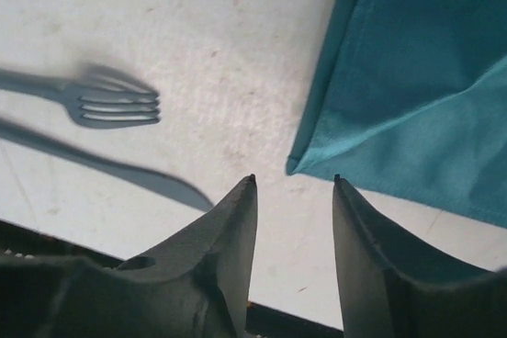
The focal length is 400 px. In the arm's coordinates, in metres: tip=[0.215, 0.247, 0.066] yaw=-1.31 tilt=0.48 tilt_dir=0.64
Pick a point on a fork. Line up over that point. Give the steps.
Fork: pixel (109, 102)
Spot straight below the gripper: (314, 127)
Offset right in the picture ≈ -0.104 m
Offset up in the picture ≈ 0.009 m
Picture right, in the arm's axes = (cos(yaw), sin(yaw)) = (cos(-1.31), sin(-1.31)) = (0.258, -0.966)
Picture up, in the arm's axes = (-sin(yaw), cos(yaw)) = (0.966, 0.258)
Move = offset right × picture right + offset up × picture up = -0.104 × (0.258, -0.966) + 0.009 × (0.966, 0.258) = (-0.018, 0.103) m
New position = tip + move = (0.215, 0.247) + (-0.018, 0.103) = (0.197, 0.350) m
Length of the move = √((-0.018)² + 0.103²) = 0.105 m
Lined up to begin with (within 0.02 m)? 0.105 ≥ 0.02, so no
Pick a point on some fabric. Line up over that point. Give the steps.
Fabric: pixel (496, 105)
Spot straight below the gripper: (314, 127)
Offset right in the picture ≈ 0.082 m
Offset up in the picture ≈ 0.017 m
Picture right, in the arm's axes = (cos(yaw), sin(yaw)) = (cos(-1.31), sin(-1.31)) = (0.258, -0.966)
Picture up, in the arm's axes = (-sin(yaw), cos(yaw)) = (0.966, 0.258)
Move = offset right × picture right + offset up × picture up = 0.082 × (0.258, -0.966) + 0.017 × (0.966, 0.258) = (0.038, -0.075) m
New position = tip + move = (0.215, 0.247) + (0.038, -0.075) = (0.253, 0.172) m
Length of the move = √(0.038² + (-0.075)²) = 0.084 m
Lined up to begin with (within 0.02 m)? 0.084 ≥ 0.02, so no
